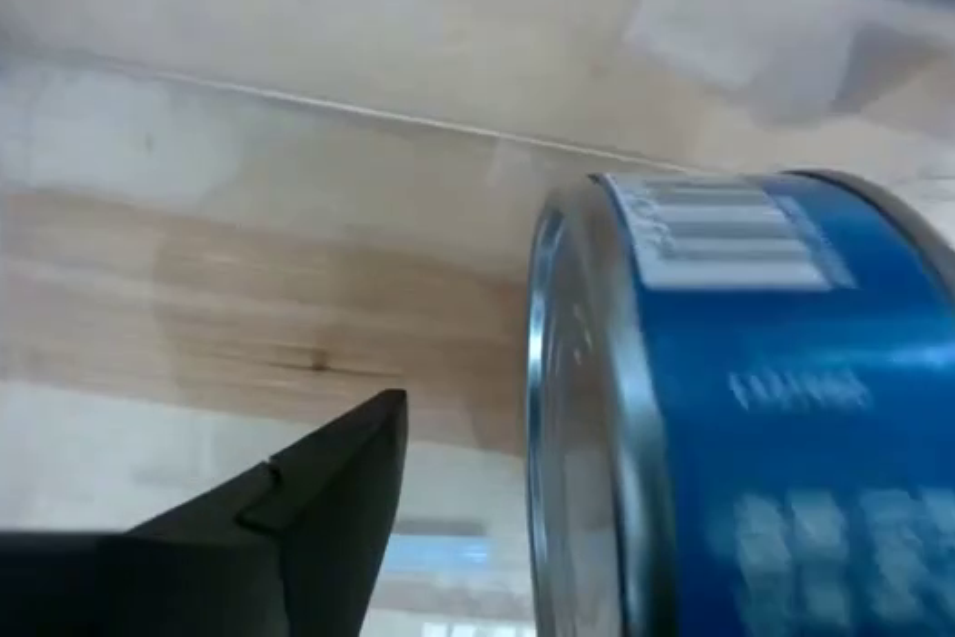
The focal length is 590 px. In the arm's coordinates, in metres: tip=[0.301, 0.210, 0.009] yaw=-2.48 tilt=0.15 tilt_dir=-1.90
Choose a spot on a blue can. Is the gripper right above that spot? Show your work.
Blue can: at (792, 420)
Spot straight below the gripper: (553, 403)
Gap right in the picture ≈ 0.008 m
Gap up in the picture ≈ 0.024 m, ignoring height (the point only appears below the landing spot because of the viewpoint)
Picture right, in the arm's axes = (cos(yaw), sin(yaw)) = (cos(-2.48), sin(-2.48)) = (-0.789, -0.614)
Picture up, in the arm's axes = (-sin(yaw), cos(yaw)) = (0.614, -0.789)
Move = gap right * picture right + gap up * picture up = 0.008 * (-0.789, -0.614) + 0.024 * (0.614, -0.789) = (0.008, -0.024) m
Goal = tip + move = (0.301, 0.210) + (0.008, -0.024) = (0.309, 0.186) m
Length of the move = sqrt(0.008^2 + (-0.024)^2) = 0.025 m
Lined up (within 0.02 m)? 0.025 >= 0.02, so no
